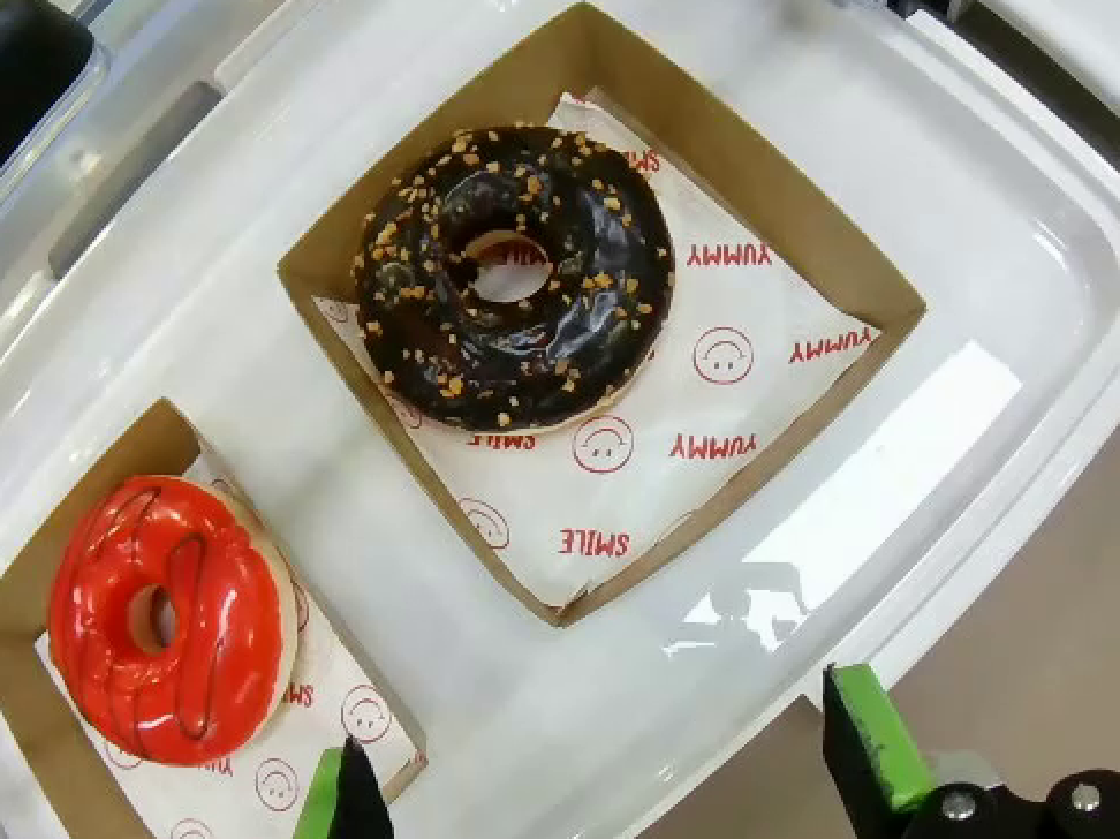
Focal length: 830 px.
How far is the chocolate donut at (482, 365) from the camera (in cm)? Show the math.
Real size ≈ 8.8 cm
Opposite edges: (357, 294), (671, 260)
Size in the image = √((671 − 357)² + (294 − 260)²) = 316 px
Depth = focal length × real size ÷ size in the image = 830 × 8.8 ÷ 316 = 23.1 cm
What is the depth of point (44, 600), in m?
0.28
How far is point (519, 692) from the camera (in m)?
0.23
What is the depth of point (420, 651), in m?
0.24
